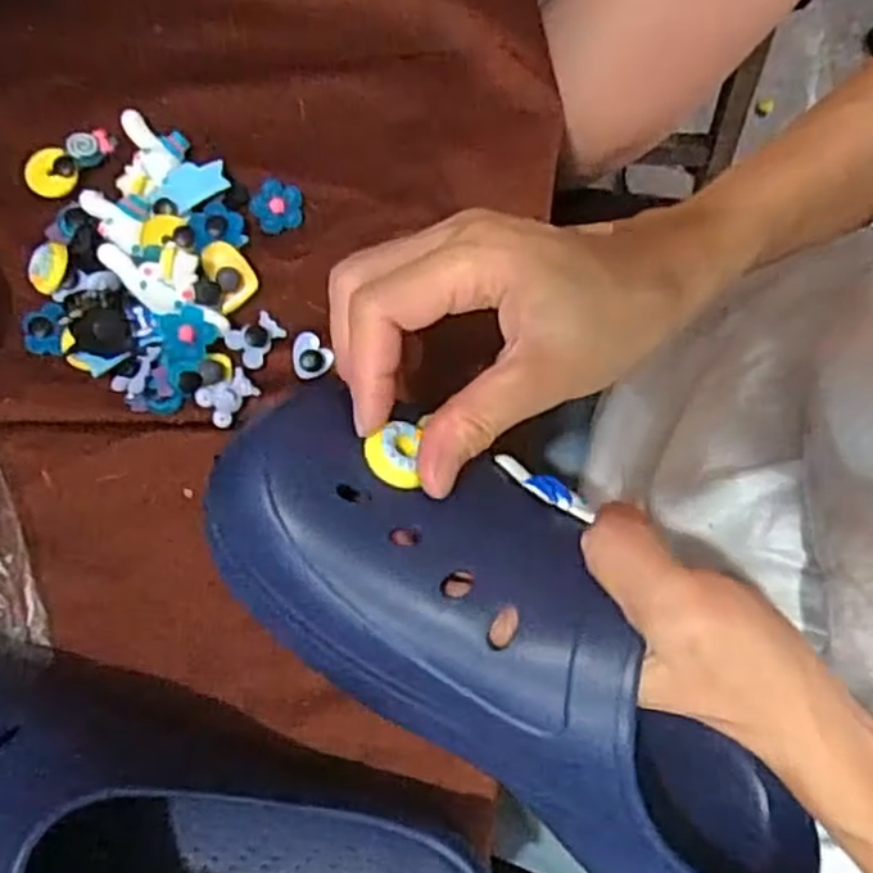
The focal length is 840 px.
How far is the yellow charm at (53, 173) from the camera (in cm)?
40.2
